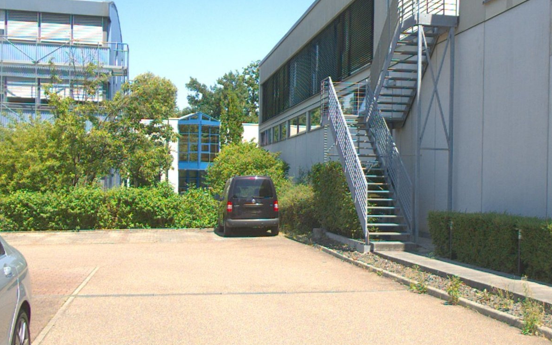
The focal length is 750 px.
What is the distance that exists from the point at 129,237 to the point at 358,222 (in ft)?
28.1

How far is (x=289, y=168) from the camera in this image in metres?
35.7

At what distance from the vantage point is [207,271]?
14.8m

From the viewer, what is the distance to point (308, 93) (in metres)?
36.8

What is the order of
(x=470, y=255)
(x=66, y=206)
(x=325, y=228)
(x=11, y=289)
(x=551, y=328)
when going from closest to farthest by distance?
(x=11, y=289), (x=551, y=328), (x=470, y=255), (x=325, y=228), (x=66, y=206)

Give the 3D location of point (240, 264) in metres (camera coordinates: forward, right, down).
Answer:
(16.47, -0.77, 1.89)

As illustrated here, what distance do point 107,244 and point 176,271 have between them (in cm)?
714

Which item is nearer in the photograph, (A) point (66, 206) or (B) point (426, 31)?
(B) point (426, 31)

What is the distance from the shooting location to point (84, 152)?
28.2m

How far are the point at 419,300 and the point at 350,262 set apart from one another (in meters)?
5.68

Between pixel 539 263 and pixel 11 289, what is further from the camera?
pixel 539 263

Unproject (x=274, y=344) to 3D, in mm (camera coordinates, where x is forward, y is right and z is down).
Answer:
(7618, -14, 1660)

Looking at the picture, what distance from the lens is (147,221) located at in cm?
2780

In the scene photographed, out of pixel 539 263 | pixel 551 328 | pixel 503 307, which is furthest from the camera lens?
pixel 539 263

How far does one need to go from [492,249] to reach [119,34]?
122ft

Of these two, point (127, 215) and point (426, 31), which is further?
point (127, 215)

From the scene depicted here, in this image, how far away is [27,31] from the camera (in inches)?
1504

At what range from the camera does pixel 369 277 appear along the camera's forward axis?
13.8 metres

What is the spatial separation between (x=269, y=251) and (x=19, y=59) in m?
23.7

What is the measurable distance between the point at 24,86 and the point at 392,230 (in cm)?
2496

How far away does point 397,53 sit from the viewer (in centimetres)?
2227

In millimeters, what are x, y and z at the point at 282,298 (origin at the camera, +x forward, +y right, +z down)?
(10918, 98, 1740)

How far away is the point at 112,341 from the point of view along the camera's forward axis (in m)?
8.03
